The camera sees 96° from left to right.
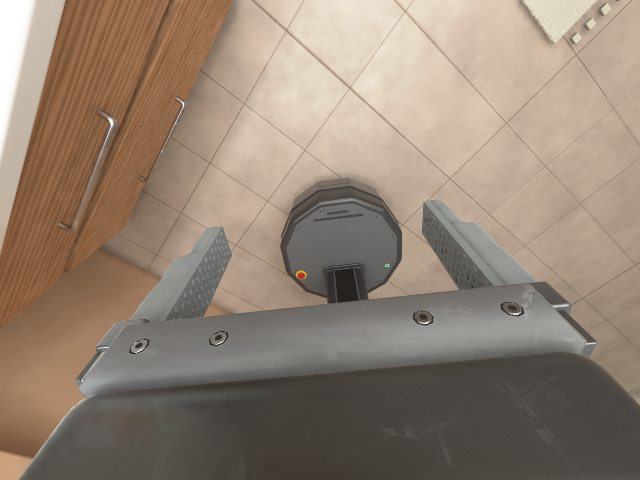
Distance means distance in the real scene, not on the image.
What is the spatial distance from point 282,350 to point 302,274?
1187 mm

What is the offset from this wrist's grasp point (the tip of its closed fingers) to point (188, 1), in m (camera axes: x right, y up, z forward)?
(-0.310, 0.553, 0.511)

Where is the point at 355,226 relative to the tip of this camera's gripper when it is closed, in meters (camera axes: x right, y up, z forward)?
(0.139, 0.047, 0.977)

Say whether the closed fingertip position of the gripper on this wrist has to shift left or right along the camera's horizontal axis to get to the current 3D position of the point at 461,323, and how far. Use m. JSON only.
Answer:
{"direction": "right", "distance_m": 0.031}

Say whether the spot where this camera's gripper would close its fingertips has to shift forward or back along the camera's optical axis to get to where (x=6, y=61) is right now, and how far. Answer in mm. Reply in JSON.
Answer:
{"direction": "forward", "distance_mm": 169}

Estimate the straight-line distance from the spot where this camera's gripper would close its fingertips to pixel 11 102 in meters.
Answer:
0.464

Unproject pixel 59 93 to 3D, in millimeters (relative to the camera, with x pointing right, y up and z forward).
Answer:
(-437, 246, 483)

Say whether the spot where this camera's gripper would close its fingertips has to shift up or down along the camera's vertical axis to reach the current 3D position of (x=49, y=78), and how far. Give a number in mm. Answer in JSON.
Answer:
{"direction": "up", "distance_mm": 245}

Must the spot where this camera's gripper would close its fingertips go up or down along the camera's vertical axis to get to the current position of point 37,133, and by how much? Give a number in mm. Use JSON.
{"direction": "up", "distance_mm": 176}

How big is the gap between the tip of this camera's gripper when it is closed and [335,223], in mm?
973

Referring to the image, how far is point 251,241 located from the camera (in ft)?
4.828

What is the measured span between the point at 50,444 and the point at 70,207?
0.926 metres

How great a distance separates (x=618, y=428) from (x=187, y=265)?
5.32 inches

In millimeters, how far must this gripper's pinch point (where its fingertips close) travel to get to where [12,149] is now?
509

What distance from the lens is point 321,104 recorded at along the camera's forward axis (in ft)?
3.787

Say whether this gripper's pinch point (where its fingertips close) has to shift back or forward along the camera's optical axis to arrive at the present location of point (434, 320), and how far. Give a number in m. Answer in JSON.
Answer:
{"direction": "back", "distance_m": 0.096}

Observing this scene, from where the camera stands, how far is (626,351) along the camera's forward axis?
1940mm

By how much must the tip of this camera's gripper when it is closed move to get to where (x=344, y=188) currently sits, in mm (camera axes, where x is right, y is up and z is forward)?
(97, 201, 994)

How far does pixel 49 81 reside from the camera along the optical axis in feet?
1.477

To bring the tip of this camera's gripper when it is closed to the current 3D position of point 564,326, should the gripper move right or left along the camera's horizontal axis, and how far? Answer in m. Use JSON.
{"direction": "right", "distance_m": 0.051}
